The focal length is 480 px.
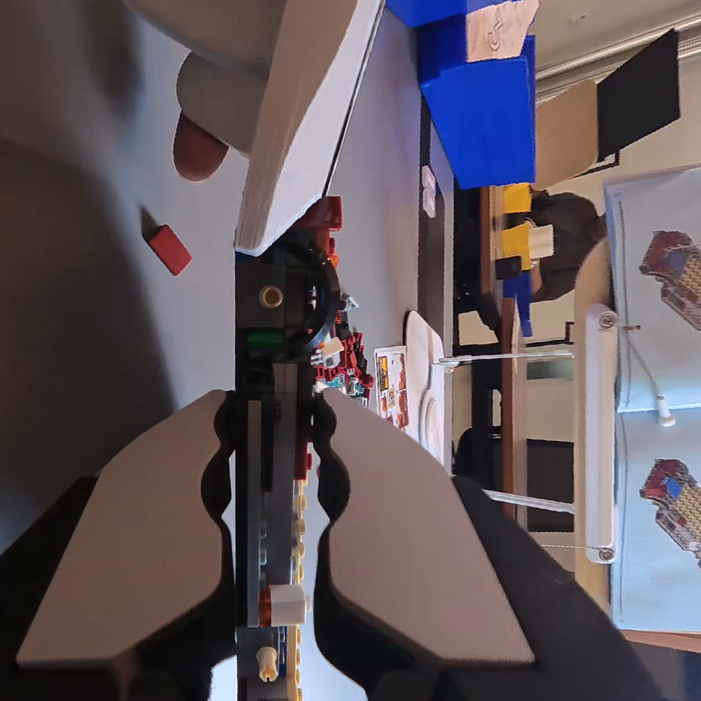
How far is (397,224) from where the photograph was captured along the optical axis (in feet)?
1.550

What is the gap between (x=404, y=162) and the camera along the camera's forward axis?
1.654ft

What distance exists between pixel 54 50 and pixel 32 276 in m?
0.066

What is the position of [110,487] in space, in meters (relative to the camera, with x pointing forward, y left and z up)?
(0.082, 0.046, -0.026)

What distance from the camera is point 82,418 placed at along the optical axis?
0.425ft

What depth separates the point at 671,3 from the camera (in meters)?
4.877

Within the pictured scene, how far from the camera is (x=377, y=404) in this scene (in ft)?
1.272

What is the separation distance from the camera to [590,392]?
1.386 feet

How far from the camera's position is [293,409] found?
11.7 centimetres

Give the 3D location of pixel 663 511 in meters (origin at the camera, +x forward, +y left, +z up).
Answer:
(0.413, -0.246, -0.136)

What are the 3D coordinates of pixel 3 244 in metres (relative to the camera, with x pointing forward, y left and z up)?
(0.116, 0.090, 0.027)

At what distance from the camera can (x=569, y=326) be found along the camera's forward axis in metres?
3.153

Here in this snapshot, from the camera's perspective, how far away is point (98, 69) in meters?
0.155
